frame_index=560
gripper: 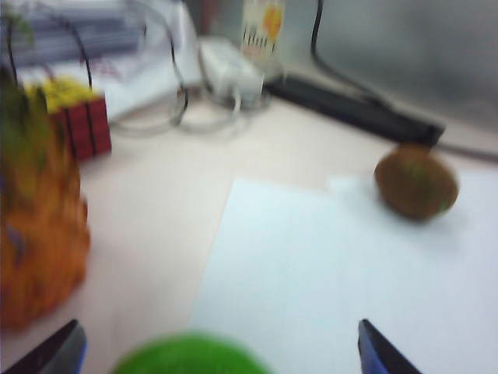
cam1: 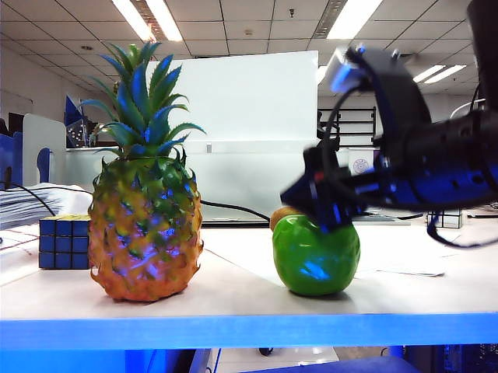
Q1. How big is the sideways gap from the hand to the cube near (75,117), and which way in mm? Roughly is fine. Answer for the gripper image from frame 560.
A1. left by 150 millimetres

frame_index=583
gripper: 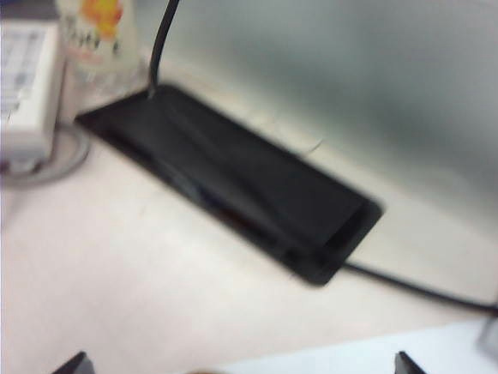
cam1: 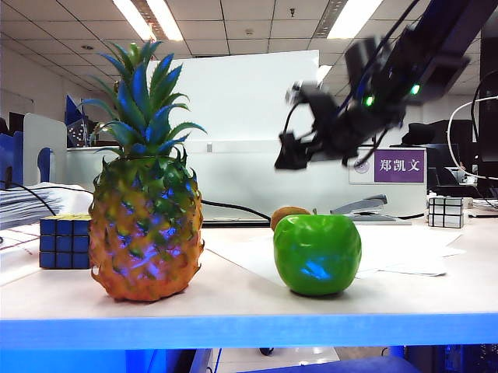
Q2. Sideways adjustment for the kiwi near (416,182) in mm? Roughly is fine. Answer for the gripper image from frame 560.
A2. right by 139 millimetres

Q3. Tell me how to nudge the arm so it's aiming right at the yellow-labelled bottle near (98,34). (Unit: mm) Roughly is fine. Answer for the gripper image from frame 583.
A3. left by 153 millimetres and up by 30 millimetres

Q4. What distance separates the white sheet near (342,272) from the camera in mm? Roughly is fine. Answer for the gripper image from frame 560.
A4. 254 millimetres

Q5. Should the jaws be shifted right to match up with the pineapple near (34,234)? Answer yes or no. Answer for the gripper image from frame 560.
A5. no

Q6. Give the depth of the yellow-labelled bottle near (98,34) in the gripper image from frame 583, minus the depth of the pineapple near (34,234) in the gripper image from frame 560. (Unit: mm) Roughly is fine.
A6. 182 millimetres

